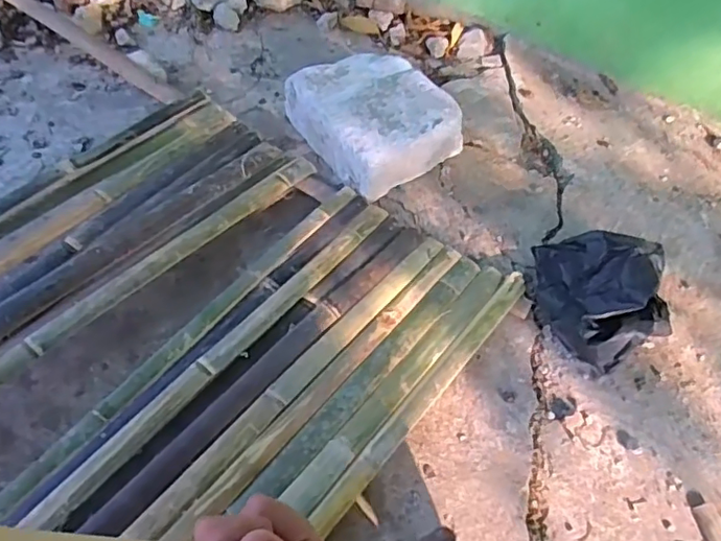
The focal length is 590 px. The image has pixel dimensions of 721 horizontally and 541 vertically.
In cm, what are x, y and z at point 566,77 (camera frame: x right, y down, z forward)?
(36.9, -34.5, 106.5)

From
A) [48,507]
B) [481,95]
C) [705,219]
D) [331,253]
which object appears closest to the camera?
[48,507]

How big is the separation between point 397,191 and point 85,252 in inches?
17.61

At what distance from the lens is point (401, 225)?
0.841 meters

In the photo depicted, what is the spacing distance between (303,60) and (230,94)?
15.7cm

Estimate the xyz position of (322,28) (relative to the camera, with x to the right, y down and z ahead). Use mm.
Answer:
(-73, -465, 1145)

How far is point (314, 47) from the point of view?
111.5cm

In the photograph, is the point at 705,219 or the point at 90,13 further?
the point at 90,13

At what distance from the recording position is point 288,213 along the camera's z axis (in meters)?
0.873

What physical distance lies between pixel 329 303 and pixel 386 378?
120 mm

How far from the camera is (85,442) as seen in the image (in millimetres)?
620

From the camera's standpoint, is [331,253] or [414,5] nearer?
[331,253]

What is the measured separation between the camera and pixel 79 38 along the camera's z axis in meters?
0.997

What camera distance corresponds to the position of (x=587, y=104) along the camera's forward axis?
102.5 centimetres

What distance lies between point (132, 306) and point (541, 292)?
1.793 ft

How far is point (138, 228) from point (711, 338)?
30.67 inches

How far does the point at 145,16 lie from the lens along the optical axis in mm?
1137

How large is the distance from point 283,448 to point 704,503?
49.2 centimetres

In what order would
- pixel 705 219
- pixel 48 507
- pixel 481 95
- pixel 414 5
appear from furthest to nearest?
pixel 414 5
pixel 481 95
pixel 705 219
pixel 48 507

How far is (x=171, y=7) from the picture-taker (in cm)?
114.5

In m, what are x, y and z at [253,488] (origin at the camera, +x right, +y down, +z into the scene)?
(-0.111, 0.225, 0.616)

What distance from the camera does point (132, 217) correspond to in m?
0.786

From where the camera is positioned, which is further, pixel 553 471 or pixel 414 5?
pixel 414 5
